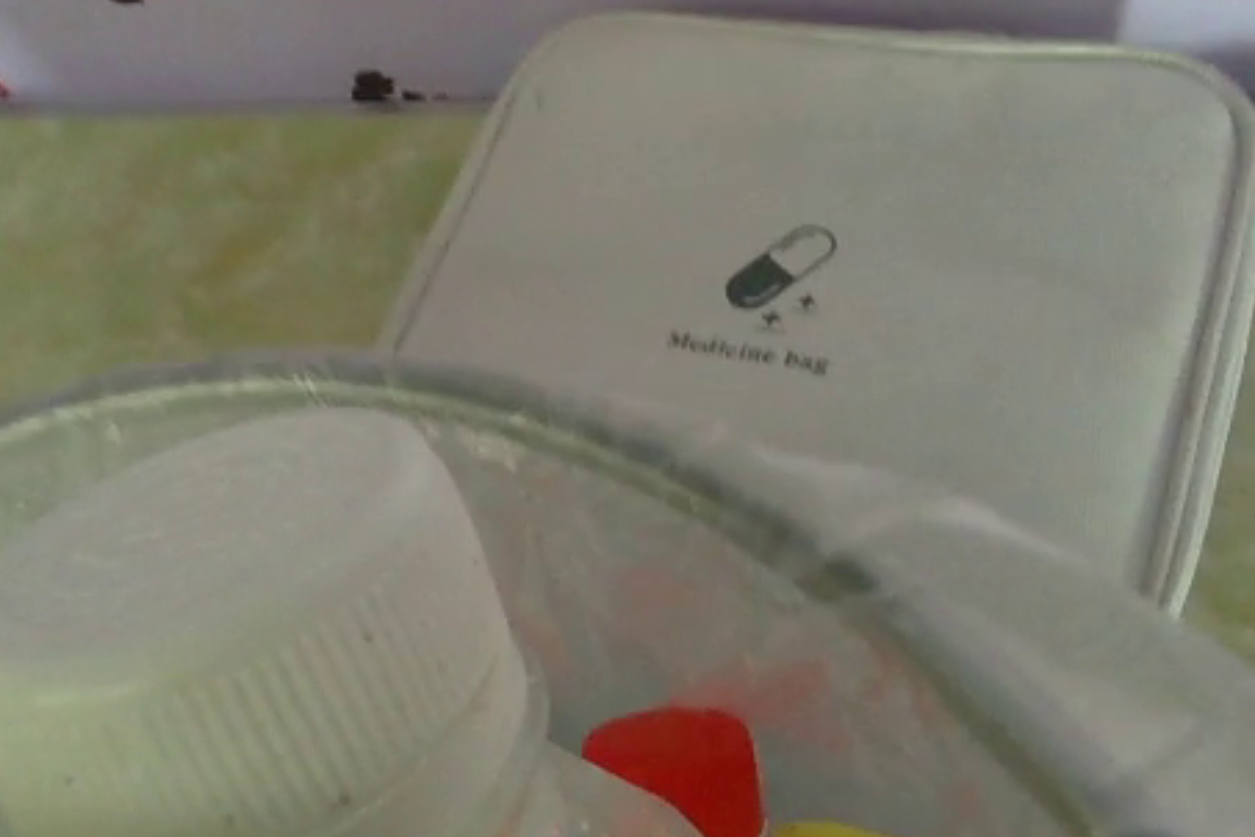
Can u tell how long the white box is
[centimeters] About 26.0 cm.
Between the white box at pixel [887, 259] and the white-capped bottle at pixel [250, 702], what's the distance? [centimeters] About 32.0 cm.
